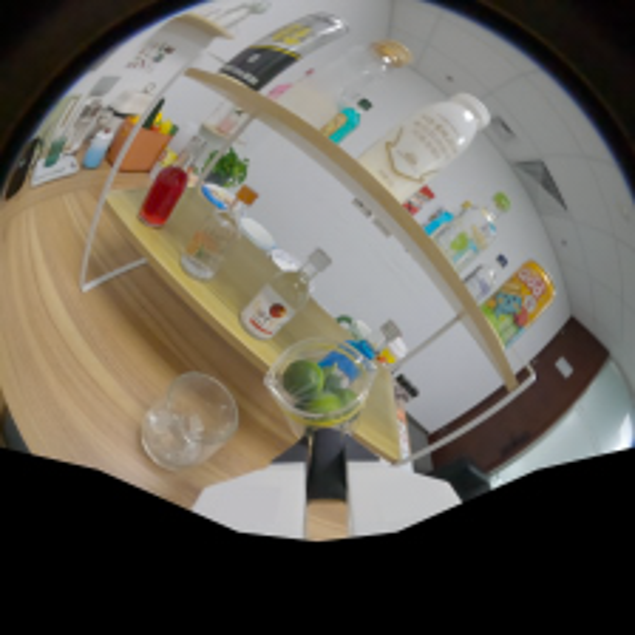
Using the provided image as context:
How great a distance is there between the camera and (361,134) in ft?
4.985

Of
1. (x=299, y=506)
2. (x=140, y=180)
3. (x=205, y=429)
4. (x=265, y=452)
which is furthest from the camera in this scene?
(x=140, y=180)

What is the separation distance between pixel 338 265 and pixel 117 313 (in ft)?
6.093

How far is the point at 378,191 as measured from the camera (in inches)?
5.70

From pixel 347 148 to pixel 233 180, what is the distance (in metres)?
0.979

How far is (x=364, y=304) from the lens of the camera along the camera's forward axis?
2.132 metres

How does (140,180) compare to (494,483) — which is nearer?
(140,180)

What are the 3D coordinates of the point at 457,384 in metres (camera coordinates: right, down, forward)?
(1.537, 0.713, 2.345)

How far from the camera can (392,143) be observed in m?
0.143

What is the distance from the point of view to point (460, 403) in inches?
96.51

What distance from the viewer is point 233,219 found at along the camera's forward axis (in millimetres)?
196

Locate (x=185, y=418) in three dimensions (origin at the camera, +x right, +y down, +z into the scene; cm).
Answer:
(-14.2, 10.7, 22.4)

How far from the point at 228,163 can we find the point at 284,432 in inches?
54.18

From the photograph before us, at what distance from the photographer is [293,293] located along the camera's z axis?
0.206 meters

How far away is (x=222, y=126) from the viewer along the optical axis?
1005 mm

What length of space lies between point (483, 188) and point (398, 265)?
1.084 metres

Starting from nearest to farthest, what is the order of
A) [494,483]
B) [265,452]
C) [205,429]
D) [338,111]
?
1. [338,111]
2. [205,429]
3. [265,452]
4. [494,483]

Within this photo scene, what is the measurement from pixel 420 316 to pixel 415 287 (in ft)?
0.906

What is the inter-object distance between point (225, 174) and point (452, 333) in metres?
2.248

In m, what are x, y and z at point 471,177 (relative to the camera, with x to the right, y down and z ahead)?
(1.290, -1.190, 1.500)

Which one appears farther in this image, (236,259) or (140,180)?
(140,180)

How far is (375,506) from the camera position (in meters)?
0.061

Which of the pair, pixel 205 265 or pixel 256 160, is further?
pixel 256 160
